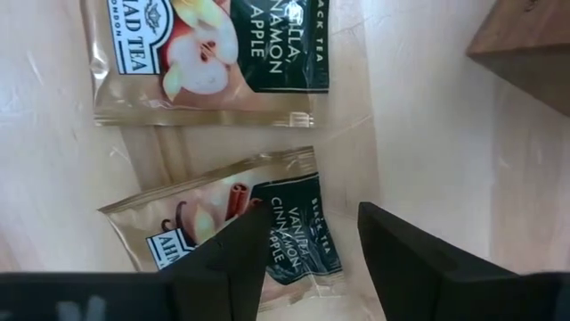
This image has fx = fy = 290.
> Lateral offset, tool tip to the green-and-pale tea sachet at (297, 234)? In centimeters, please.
left by 0.6 centimetres
